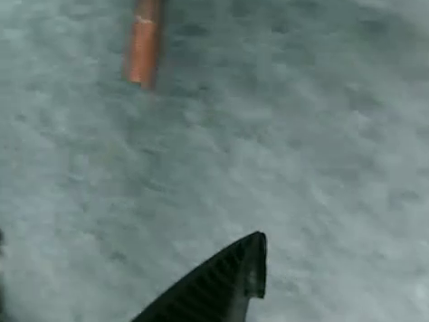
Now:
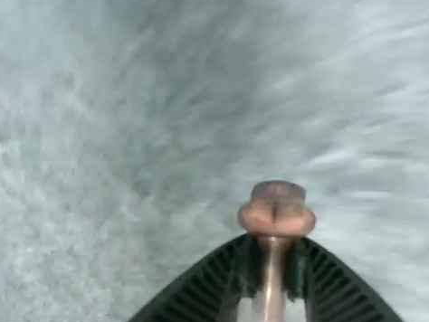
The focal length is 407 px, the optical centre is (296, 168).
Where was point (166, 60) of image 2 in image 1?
out of view
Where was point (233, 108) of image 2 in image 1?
out of view
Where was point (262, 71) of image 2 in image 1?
out of view
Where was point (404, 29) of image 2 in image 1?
out of view
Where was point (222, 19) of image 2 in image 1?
out of view
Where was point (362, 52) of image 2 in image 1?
out of view
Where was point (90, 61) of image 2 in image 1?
out of view
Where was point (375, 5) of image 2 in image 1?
out of view
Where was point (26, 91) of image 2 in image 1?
out of view
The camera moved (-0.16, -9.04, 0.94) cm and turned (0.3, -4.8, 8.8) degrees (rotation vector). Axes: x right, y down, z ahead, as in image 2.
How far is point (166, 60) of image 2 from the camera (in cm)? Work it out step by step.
Same point in image 1: out of view, so can't triangulate
Estimated depth ≈ 18.6 cm
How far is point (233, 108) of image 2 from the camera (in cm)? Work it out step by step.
Same point in image 1: out of view, so can't triangulate
Estimated depth ≈ 18.7 cm
